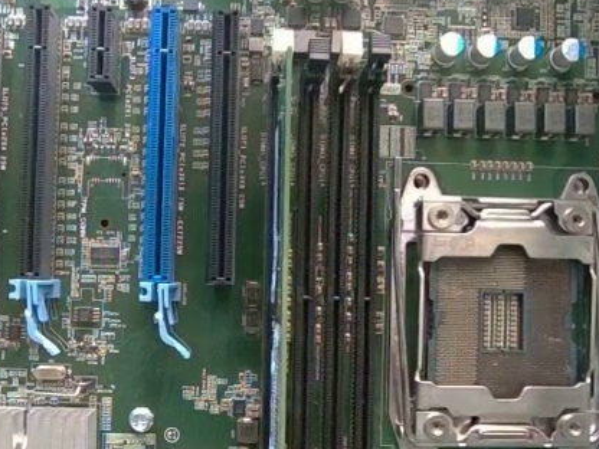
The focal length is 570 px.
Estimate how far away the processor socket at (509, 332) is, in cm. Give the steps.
Physical size ≈ 8.4 cm
Edges: (509, 199), (509, 446)
Size in the image = 446 - 199 = 247 px
Depth = focal length · physical size / size in the image = 570 · 8.4 / 247 = 19.4 cm
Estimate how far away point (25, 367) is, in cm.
19.1
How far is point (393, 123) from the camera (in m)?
0.196
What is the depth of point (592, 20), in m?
0.198
